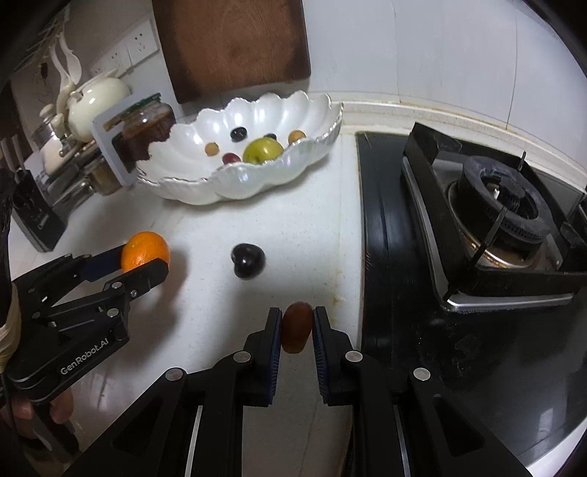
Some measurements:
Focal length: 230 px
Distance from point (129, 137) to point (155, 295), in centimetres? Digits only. 28.8
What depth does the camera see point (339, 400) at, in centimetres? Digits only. 6.2
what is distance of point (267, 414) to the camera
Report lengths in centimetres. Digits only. 11.8
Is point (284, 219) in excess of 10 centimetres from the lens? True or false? true
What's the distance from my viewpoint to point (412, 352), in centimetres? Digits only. 12.5
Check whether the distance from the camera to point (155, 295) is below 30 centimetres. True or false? true
